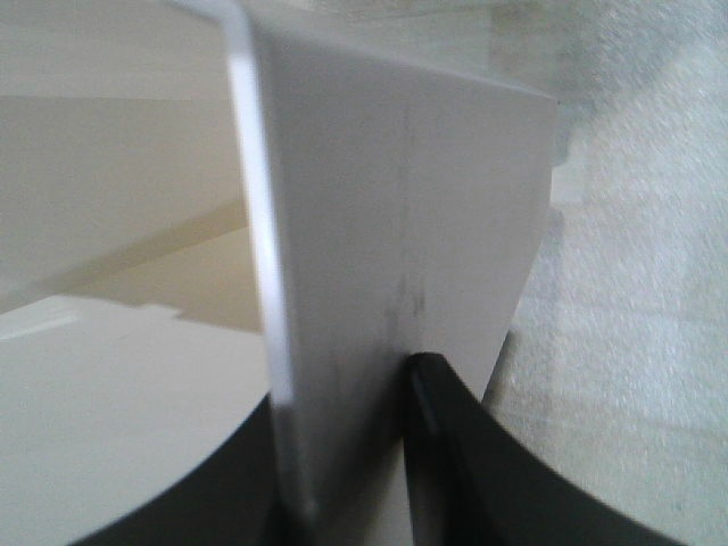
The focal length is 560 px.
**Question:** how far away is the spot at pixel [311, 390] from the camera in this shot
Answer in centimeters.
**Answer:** 8.4 centimeters.

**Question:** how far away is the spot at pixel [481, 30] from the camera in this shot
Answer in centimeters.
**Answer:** 71.2 centimeters.

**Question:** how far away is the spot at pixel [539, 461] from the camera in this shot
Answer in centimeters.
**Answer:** 8.4 centimeters.

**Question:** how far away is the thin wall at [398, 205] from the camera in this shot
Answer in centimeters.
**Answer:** 11.2 centimeters.

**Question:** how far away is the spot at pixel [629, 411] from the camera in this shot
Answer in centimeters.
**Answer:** 65.5 centimeters.

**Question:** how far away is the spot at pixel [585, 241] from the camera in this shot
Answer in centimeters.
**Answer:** 68.0 centimeters.

